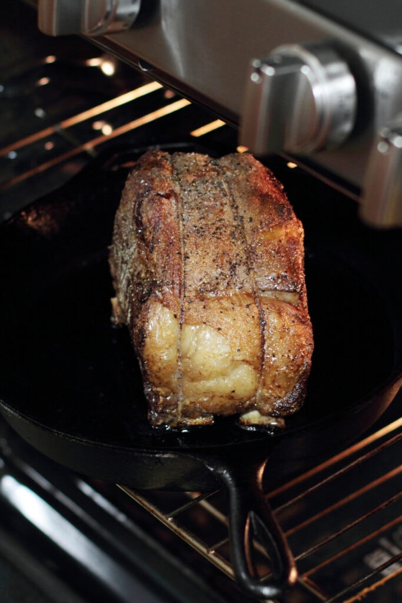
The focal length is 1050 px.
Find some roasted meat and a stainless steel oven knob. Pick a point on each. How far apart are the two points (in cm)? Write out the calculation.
Roasted meat: at (211, 288), depth: about 70.8 cm
Stainless steel oven knob: at (298, 100), depth: about 48.3 cm
Gap across the image: about 9.2 cm
Depth gap = 70.8 - 48.3 = 22.5 cm
Straight-line distance = sqrt(gap across the image^2 + depth gap^2) = sqrt(9.2^2 + 22.5^2) = 24.3 cm
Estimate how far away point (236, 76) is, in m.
0.515
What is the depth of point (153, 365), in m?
0.699
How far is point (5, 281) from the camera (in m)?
0.842
